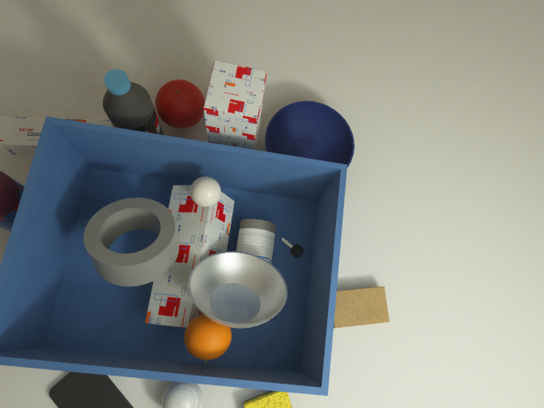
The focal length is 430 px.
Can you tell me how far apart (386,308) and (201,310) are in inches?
12.37

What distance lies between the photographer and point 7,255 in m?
0.534

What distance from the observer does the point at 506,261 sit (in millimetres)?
762

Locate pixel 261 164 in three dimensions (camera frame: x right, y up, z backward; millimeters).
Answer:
(-15, 56, -622)

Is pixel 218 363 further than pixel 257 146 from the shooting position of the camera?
No

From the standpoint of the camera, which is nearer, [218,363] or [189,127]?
[218,363]

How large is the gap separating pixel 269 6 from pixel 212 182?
445mm

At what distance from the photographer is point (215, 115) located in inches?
22.40

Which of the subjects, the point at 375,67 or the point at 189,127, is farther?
the point at 375,67

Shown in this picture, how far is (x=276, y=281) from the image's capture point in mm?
621

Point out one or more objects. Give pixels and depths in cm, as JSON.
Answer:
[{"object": "bottle", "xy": [129, 104], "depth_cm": 60.5}, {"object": "bowl", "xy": [310, 133], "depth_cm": 79.0}, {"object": "key", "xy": [294, 248], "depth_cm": 73.0}]

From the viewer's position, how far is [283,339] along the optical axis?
0.693 metres

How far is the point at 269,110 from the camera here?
0.801 metres

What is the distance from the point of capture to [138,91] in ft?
2.006

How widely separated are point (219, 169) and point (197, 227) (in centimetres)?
9.5

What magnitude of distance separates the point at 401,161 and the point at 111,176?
51.0cm

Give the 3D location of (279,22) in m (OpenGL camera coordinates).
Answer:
(0.015, 0.356, -0.854)

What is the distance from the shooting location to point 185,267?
624 mm
